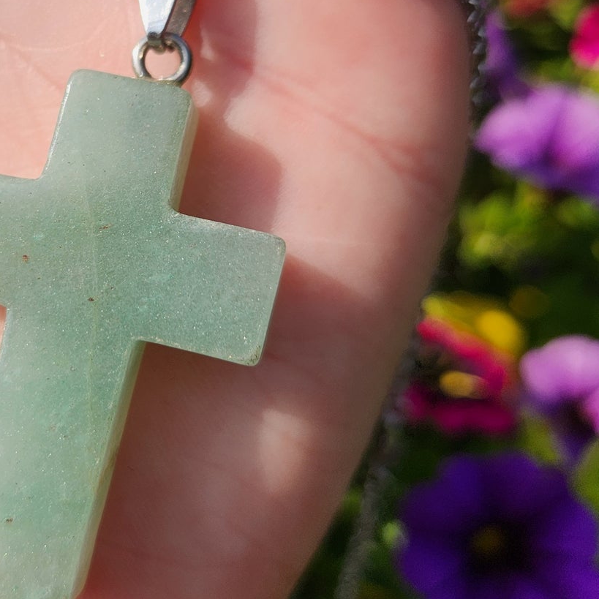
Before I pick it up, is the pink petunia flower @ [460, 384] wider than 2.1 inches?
no
